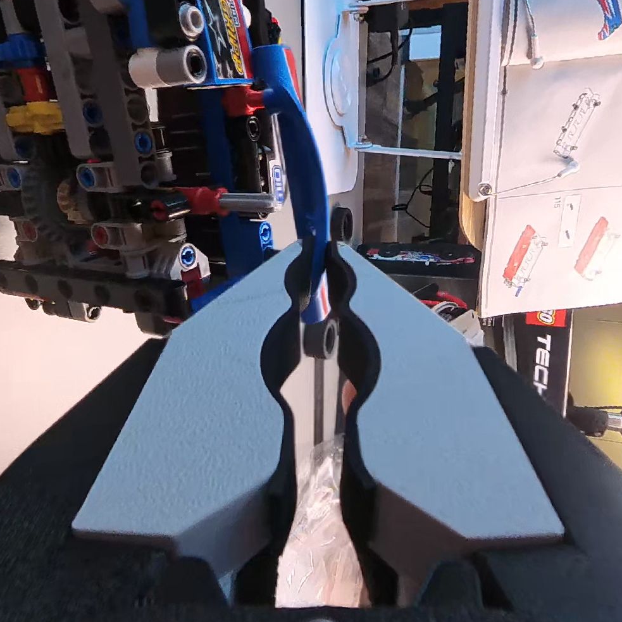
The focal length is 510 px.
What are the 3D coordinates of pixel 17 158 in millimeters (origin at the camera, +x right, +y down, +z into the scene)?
(-86, -45, 149)

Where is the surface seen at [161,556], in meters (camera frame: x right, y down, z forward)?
(-0.018, 0.030, 0.064)

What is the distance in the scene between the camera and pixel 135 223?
136 millimetres

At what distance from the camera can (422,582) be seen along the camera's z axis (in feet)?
0.238

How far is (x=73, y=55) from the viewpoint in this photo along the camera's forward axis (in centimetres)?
12.4

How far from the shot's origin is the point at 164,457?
75mm

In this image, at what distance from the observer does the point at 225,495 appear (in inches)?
2.73

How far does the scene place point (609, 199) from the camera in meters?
0.489

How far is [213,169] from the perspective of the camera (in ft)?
0.464

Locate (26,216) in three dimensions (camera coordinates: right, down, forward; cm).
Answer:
(-8.8, -2.9, 15.9)

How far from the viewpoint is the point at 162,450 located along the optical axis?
7.6 cm

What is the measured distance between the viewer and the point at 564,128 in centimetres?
45.1
